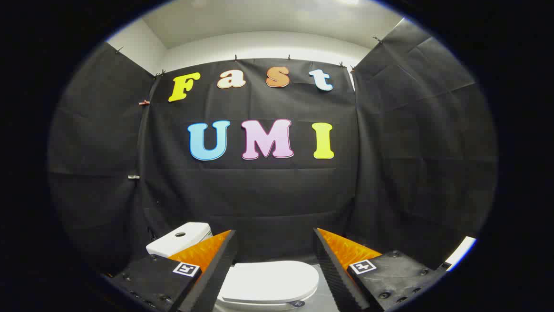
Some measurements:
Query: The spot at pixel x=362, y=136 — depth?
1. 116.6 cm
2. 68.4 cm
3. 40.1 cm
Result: 1
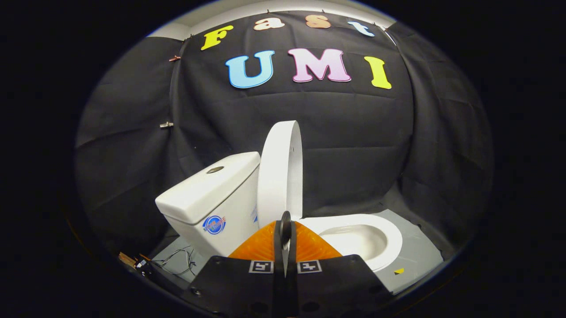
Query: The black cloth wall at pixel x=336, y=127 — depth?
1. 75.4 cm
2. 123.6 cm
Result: 1
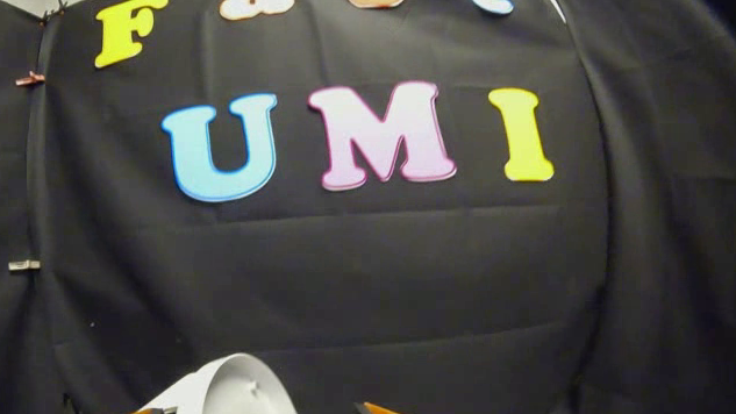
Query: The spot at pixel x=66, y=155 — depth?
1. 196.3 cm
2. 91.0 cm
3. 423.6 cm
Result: 2
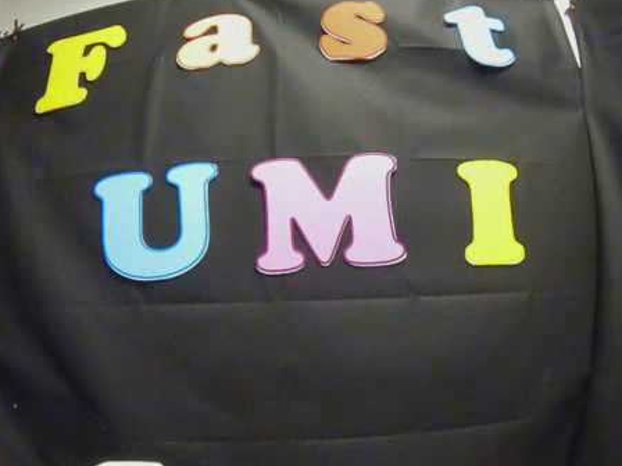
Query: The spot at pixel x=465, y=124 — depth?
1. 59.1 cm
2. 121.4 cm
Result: 2
